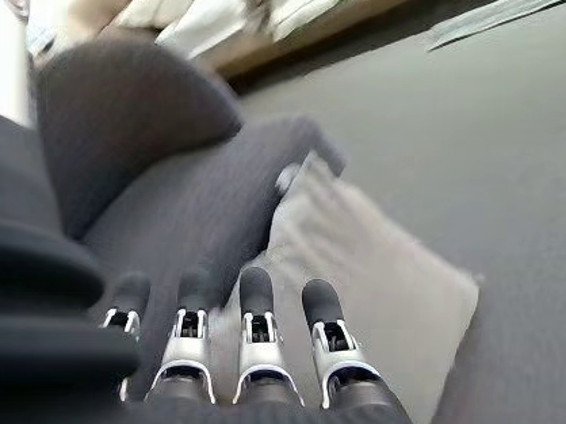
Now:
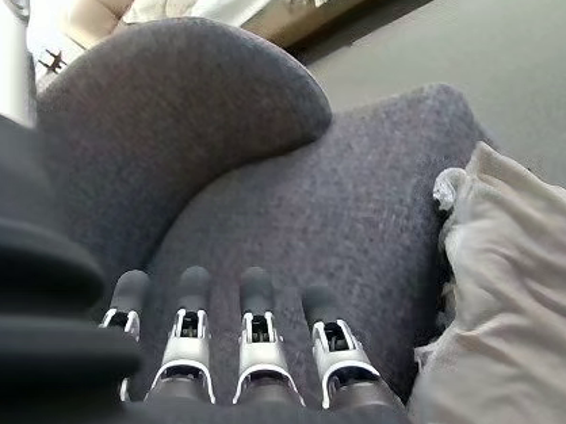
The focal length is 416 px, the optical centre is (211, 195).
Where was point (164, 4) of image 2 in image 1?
[156, 12]
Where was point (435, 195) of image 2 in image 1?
[277, 183]
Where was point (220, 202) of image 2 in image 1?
[152, 179]
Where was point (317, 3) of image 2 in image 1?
[275, 39]
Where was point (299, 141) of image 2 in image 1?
[215, 139]
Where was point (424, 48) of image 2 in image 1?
[350, 89]
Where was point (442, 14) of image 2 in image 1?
[368, 65]
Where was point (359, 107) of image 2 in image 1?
[258, 121]
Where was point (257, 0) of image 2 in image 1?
[229, 27]
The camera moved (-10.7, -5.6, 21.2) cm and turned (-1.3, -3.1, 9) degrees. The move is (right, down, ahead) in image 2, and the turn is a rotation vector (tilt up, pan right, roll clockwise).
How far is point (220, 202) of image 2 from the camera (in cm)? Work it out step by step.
Same point in image 1: (152, 179)
Lens distortion: small
Without the rotation = (152, 179) rotated by (1.3, 3.1, -9) degrees = (172, 177)
Shift in x = 172 - 220 = -48 px
Pixels from centre = 172 - 211 = -39 px
Depth = (focal length * move right - pixels from centre * move ahead) / shift = (416 * (-10.7) - (-39) * 21.2) / (-48) = (-4451.2 - (-826.8)) / (-48) = -3624.4 / (-48) = 75.5 cm
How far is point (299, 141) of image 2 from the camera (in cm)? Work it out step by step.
Same point in image 1: (215, 139)
Lens distortion: small
Without the rotation = (215, 139) rotated by (1.3, 3.1, -9) degrees = (228, 128)
Shift in x = 228 - 299 = -71 px
Pixels from centre = 228 - 211 = 17 px
Depth = (focal length * move right - pixels from centre * move ahead) / shift = (416 * (-10.7) - 17 * 21.2) / (-71) = (-4451.2 - 360.4) / (-71) = -4811.6 / (-71) = 67.8 cm
